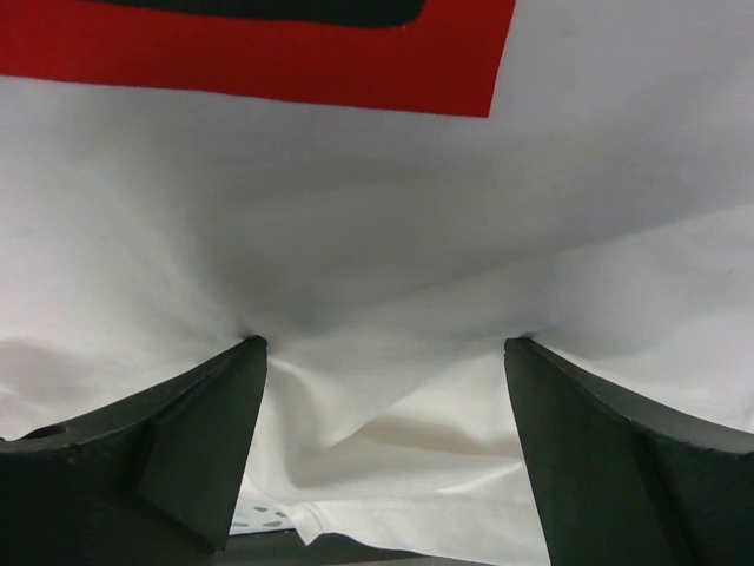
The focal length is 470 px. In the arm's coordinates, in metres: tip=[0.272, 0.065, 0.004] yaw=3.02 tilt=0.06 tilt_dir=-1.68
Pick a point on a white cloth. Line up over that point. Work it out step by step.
White cloth: at (385, 244)
Where the gripper would land: (382, 346)
Gap right in the image ≈ 0.001 m
Gap up in the image ≈ 0.046 m
Image right, in the arm's axes = (cos(yaw), sin(yaw)) = (cos(3.02), sin(3.02)) = (-0.993, 0.121)
Image up, in the arm's axes = (-sin(yaw), cos(yaw)) = (-0.121, -0.993)
Move = gap right × image right + gap up × image up = 0.001 × (-0.993, 0.121) + 0.046 × (-0.121, -0.993) = (-0.007, -0.046) m
Goal = tip + move = (0.272, 0.065) + (-0.007, -0.046) = (0.265, 0.019) m
Length of the move = √((-0.007)² + (-0.046)²) = 0.047 m
Lined up already (within 0.02 m)? 0.047 ≥ 0.02, so no
